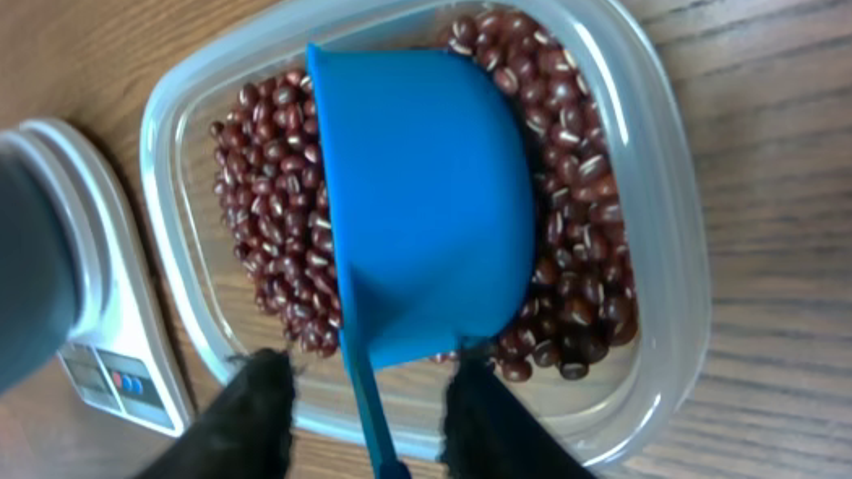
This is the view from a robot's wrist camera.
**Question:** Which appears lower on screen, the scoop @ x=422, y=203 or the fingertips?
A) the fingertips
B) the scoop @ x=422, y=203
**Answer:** A

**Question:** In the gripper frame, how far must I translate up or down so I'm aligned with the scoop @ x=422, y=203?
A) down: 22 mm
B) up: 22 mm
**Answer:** B

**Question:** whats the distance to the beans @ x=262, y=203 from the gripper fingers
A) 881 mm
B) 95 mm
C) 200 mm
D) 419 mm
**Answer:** B

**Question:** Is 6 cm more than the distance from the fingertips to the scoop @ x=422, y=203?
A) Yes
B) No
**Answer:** A

